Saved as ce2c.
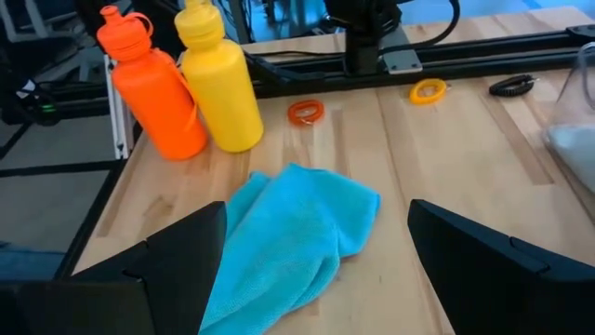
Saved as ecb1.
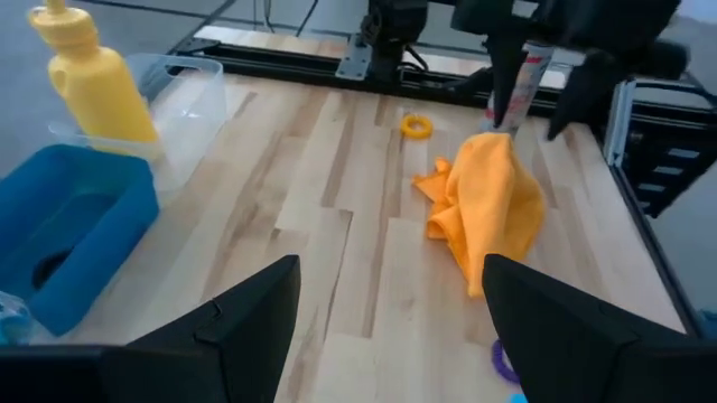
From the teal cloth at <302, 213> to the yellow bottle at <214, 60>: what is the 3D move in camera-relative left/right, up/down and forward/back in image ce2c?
Left 94 mm, up 160 mm and forward 25 mm
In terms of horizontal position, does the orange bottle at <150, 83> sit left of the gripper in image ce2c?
Yep
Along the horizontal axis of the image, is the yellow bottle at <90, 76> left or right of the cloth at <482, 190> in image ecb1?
Left
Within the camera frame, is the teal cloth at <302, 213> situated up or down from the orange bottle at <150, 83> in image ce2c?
Down
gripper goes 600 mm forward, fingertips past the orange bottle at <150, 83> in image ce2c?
Yep
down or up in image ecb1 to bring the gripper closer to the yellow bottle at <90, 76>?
Up
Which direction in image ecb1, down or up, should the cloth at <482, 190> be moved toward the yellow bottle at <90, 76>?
Up
